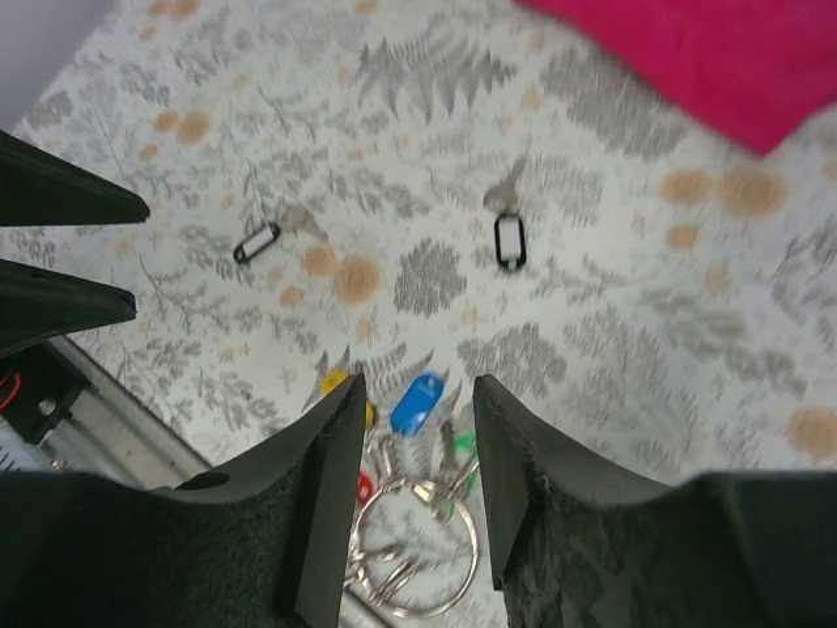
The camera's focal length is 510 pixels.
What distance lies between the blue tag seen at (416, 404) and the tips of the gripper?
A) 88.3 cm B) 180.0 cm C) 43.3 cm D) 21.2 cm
D
